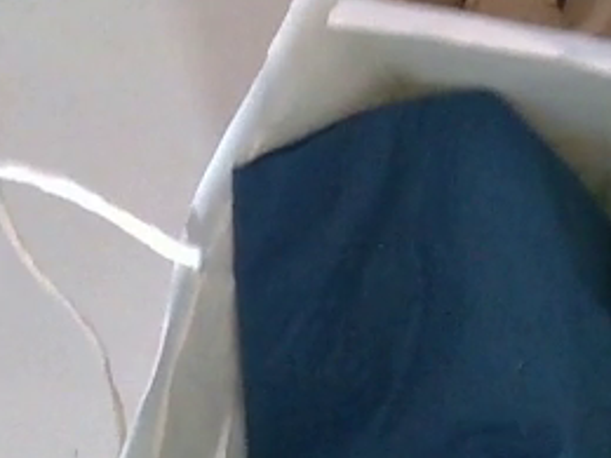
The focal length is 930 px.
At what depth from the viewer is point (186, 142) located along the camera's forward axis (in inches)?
20.13

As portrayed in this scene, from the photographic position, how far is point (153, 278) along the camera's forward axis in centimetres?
49.7

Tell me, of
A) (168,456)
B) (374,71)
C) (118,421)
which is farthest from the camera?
(118,421)

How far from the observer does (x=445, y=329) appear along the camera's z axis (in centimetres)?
24.1

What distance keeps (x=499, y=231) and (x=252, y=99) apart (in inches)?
2.95

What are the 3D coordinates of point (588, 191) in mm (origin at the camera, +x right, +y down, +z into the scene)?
(89, -12, 295)

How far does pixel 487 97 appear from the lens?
0.24m

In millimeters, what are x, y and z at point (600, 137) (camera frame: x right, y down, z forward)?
(78, -24, 248)

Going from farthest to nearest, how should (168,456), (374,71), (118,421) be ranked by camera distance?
(118,421), (374,71), (168,456)

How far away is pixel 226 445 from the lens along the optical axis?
0.790 feet

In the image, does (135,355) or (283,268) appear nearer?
(283,268)

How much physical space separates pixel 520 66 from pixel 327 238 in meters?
0.06

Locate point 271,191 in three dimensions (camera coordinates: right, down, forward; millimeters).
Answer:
(-8, -9, 219)

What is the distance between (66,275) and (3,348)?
5.5 centimetres

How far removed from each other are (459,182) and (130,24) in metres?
0.35

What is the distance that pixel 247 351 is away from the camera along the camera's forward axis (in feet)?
0.77

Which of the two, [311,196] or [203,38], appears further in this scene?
[203,38]

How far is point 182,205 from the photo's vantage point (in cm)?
50.3

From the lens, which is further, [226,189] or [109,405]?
[109,405]

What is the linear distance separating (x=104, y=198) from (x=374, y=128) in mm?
307

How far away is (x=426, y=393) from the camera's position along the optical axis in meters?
0.24

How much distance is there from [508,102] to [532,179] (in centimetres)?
2.2

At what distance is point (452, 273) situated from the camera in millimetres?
242
